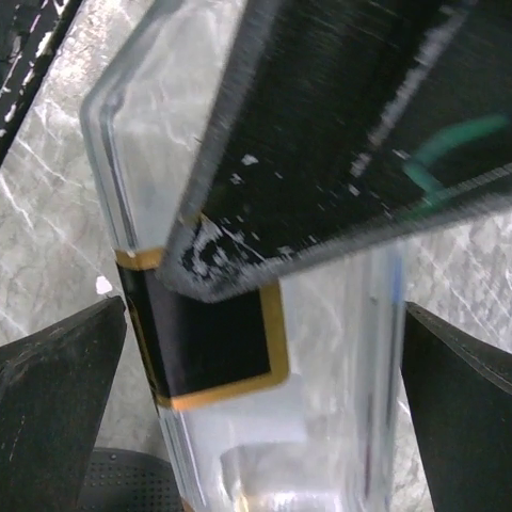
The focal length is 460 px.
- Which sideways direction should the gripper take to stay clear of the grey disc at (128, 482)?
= right
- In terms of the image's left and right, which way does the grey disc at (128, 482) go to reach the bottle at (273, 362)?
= right
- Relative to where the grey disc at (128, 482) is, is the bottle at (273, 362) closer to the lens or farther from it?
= closer
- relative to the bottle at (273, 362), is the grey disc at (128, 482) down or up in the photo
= down
